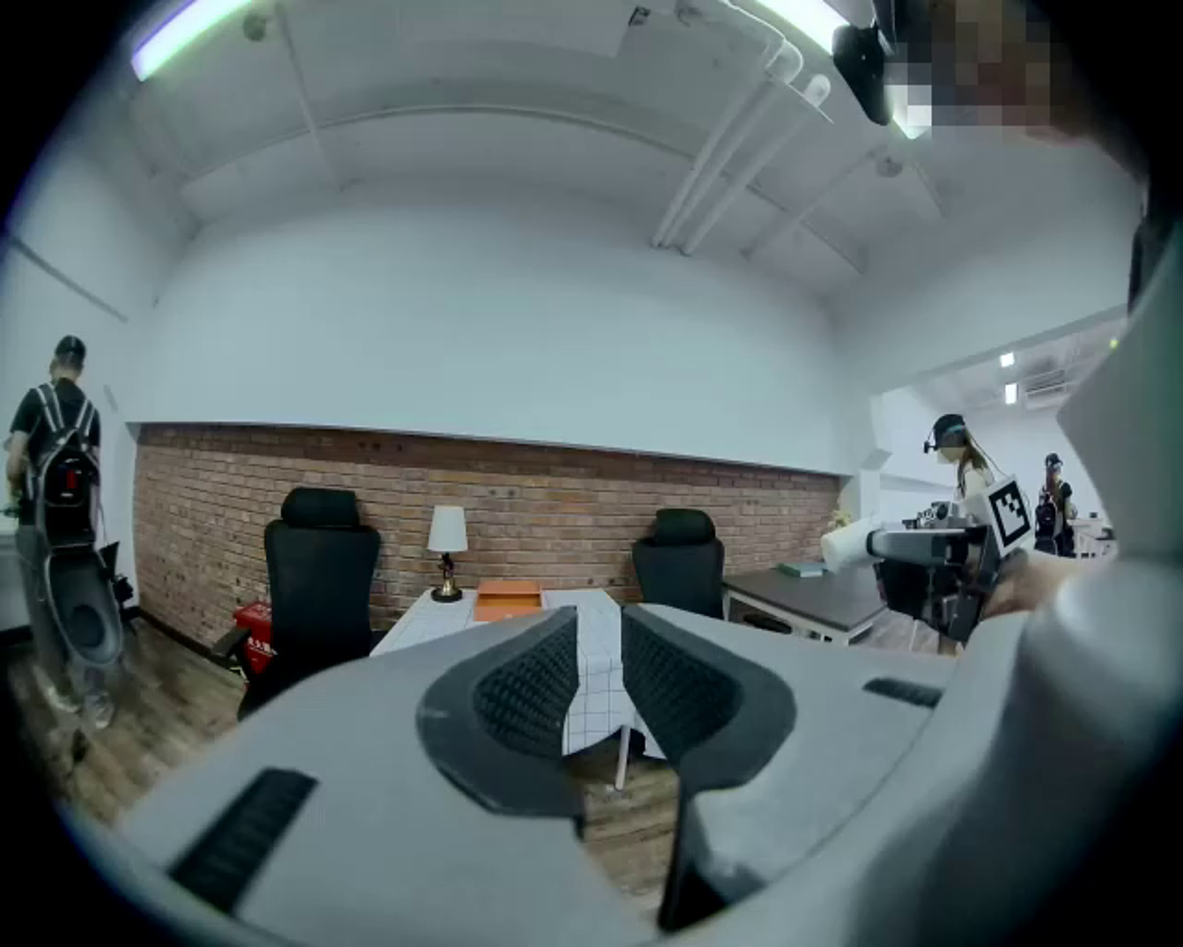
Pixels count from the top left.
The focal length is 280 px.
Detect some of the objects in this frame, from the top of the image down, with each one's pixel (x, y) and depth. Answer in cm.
- white table lamp: [448, 535], 100.7 cm
- black office chair: [682, 561], 130.3 cm
- orange box: [496, 600], 100.0 cm
- gray desk: [838, 607], 90.0 cm

